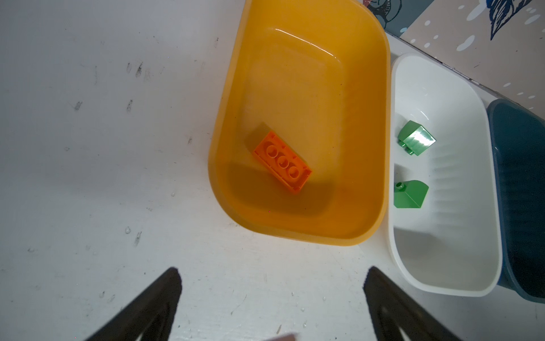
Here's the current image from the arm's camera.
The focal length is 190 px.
Q: Actual length of the orange lego at pixel (273, 153), please. Use inches. Number only.
A: 2.5
Q: Would a ruler show the orange lego at pixel (273, 153) as wider than 2 in? Answer yes or no.
A: no
Q: Estimate the distance between the camera and the yellow tub at pixel (307, 83). Use inches. Number only.
A: 9.8
